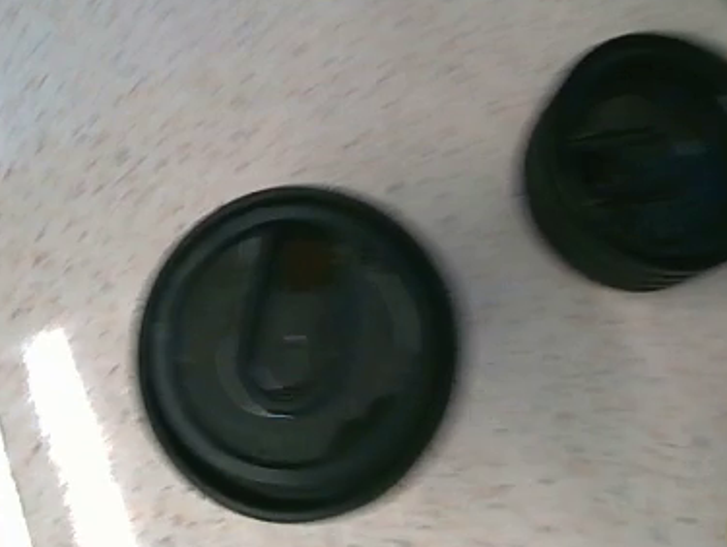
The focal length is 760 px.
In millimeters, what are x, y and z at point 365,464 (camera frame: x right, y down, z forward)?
(0, 46, 189)

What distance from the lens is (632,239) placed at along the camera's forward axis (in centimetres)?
25.8

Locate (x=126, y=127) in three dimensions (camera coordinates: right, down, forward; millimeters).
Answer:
(-107, -66, 337)

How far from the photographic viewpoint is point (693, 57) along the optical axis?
10.80 inches

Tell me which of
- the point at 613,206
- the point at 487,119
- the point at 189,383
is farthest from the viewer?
the point at 487,119

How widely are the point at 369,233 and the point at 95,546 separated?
0.617 feet

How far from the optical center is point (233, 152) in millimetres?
332

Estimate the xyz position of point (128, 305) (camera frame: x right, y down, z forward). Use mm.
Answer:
(-99, 13, 319)

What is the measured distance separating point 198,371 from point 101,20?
0.23m

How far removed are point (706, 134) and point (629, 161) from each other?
32 millimetres

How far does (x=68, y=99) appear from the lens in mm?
341

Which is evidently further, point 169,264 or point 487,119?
point 487,119

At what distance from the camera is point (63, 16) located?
351 millimetres

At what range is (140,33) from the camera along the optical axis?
347 millimetres

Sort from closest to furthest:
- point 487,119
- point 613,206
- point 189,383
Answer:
1. point 189,383
2. point 613,206
3. point 487,119

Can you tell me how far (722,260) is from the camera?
0.841 feet

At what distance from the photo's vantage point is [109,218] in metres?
0.33

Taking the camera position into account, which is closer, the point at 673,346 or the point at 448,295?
the point at 448,295

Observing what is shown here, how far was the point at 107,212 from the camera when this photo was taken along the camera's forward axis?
0.33 m

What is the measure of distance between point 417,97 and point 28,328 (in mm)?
195

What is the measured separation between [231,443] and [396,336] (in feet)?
0.16

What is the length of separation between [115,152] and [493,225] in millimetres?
170

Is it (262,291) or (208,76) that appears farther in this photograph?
(208,76)
